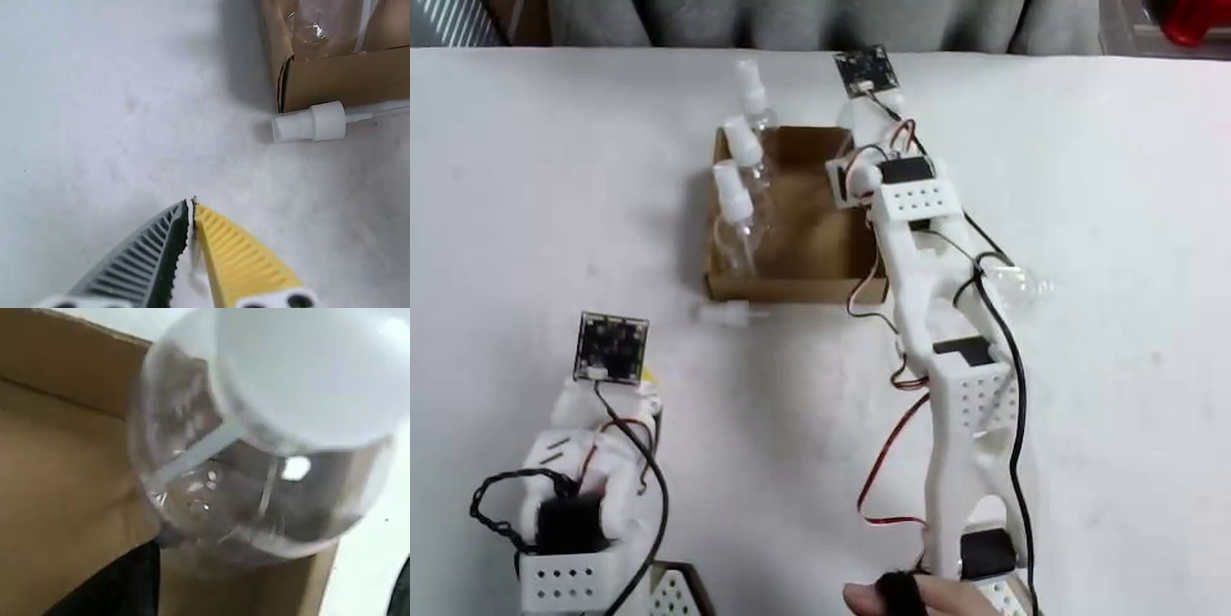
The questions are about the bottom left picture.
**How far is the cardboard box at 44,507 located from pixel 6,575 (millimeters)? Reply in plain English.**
Between the cardboard box at 44,507 and pixel 6,575, the distance is 27 millimetres.

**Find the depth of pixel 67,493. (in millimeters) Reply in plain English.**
Pixel 67,493 appears at a camera distance of 191 millimetres.

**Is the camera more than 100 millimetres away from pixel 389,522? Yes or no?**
yes

